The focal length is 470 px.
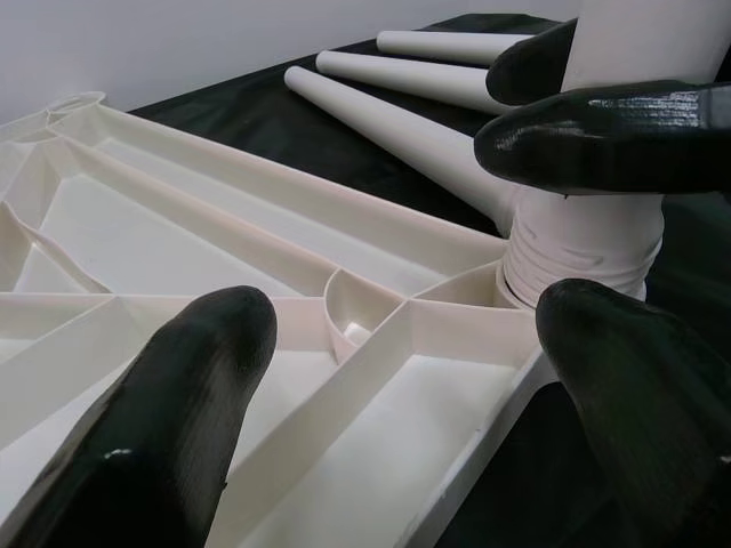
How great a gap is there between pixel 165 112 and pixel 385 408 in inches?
16.12

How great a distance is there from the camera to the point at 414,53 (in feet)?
1.68

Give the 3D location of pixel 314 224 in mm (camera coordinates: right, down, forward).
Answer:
(-32, -27, 267)

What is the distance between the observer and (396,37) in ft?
1.72

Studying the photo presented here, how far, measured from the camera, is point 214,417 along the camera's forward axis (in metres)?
0.07

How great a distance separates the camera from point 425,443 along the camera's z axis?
14.4 centimetres

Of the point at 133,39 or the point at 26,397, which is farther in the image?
the point at 133,39

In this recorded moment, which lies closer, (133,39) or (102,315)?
(102,315)

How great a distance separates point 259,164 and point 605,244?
202 millimetres

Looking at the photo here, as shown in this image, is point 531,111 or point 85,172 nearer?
point 531,111

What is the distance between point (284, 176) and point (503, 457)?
0.614 ft

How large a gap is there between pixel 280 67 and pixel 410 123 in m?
0.29

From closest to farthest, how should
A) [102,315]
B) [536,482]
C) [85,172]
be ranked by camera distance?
[536,482], [102,315], [85,172]

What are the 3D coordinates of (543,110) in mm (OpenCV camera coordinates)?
(39, -37, 104)

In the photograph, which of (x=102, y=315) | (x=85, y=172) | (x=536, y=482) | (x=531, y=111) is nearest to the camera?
(x=531, y=111)

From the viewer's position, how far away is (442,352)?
0.551 ft

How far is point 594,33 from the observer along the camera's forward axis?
4.41 inches

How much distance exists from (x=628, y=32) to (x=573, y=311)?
0.222 feet

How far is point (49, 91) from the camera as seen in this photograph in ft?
1.34

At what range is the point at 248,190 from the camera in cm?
29.4

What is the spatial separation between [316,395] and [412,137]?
19.7 centimetres

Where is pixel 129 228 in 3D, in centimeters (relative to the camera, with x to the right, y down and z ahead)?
(-14.9, -2.7, 28.5)

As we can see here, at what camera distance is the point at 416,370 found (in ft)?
0.55
